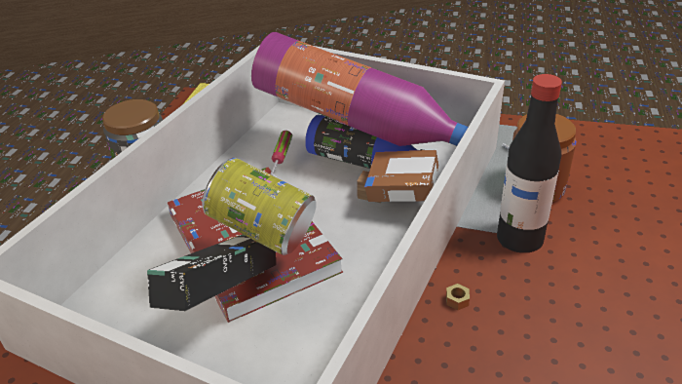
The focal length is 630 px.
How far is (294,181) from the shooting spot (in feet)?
3.081

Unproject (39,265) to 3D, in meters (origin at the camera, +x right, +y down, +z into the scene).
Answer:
(-0.342, 0.083, 0.721)

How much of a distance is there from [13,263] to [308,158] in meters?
0.445

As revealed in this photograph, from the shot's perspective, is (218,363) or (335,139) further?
(335,139)

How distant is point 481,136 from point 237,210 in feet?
1.191

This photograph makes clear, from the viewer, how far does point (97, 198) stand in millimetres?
777

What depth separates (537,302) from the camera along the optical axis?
74.4 centimetres

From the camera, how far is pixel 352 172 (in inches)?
37.41

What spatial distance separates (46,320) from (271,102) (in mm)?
581

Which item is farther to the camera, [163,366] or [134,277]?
[134,277]

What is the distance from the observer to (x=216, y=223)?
83.6 centimetres

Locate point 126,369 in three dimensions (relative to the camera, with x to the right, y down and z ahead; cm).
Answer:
(-20.1, 16.6, 59.9)

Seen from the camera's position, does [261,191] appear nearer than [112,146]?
Yes

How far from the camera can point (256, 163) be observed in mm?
980

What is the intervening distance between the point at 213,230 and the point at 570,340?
1.477 ft

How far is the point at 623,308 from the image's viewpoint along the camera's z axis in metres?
0.732

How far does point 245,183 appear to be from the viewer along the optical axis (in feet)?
2.263
